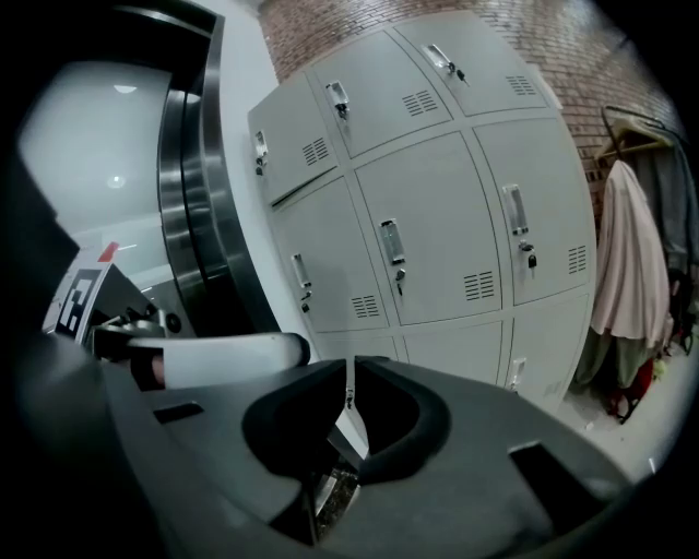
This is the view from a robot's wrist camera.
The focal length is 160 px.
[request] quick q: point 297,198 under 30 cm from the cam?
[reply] Nope
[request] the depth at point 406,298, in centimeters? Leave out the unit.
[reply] 41.6
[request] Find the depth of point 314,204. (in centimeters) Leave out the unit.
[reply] 43.2
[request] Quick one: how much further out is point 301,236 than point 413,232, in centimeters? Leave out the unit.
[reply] 9.8
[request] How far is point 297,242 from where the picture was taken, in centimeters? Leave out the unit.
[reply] 48.1
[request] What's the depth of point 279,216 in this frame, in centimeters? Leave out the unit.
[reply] 47.7
